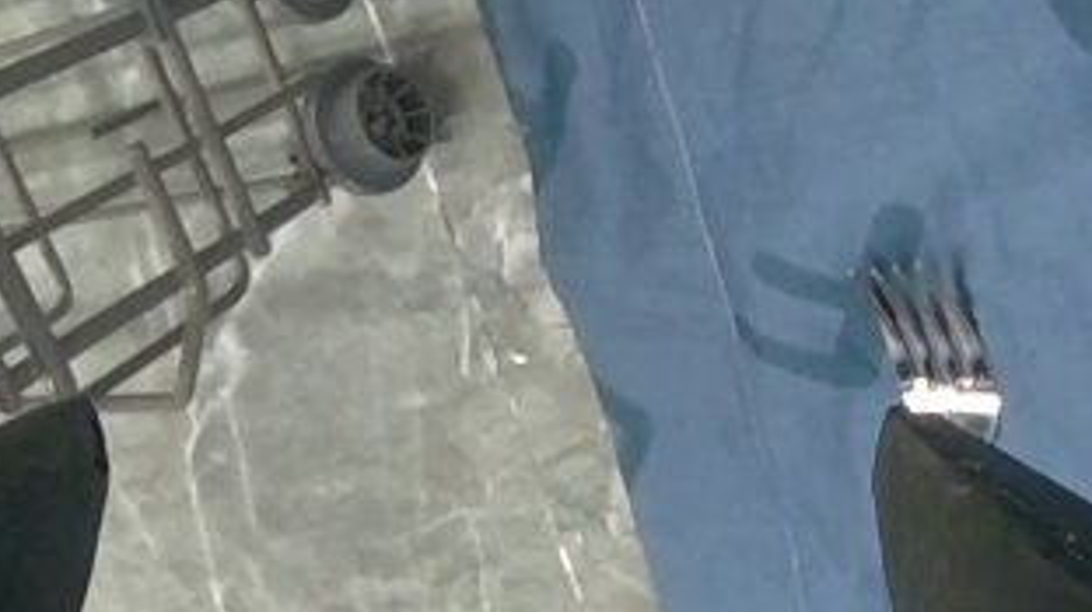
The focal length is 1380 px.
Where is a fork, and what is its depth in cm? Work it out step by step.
Location: (929, 323)
Edges: (894, 366), (979, 336)
Size in pixels = sqrt((979 - 894)^2 + (366 - 336)^2) = 90 px
Real size ≈ 2.1 cm
Depth = focal length * real size / size in pixels = 1380 * 2.1 / 90 = 32.2 cm
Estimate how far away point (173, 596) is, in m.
0.564
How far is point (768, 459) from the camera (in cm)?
35.3
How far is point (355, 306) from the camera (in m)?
0.422
